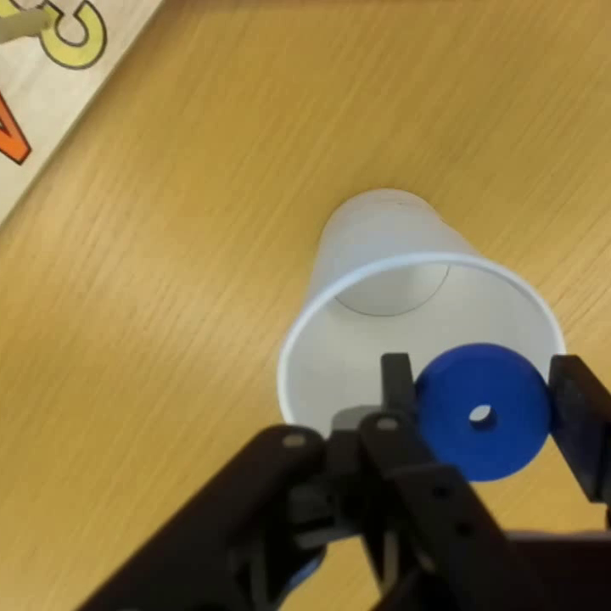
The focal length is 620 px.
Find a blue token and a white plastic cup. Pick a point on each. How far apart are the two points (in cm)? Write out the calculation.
Blue token: at (478, 377), depth ~ 16.2 cm
White plastic cup: at (380, 224), depth ~ 21.1 cm
Gap in the image plane ~ 5.3 cm
Depth gap = 21.1 - 16.2 = 4.9 cm
Straight-line distance = sqrt(gap in the image plane**2 + depth gap**2) = sqrt(5.3**2 + 4.9**2) = 7.2 cm
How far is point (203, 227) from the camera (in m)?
0.272
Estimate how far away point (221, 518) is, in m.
0.096
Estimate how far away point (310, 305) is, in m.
0.174
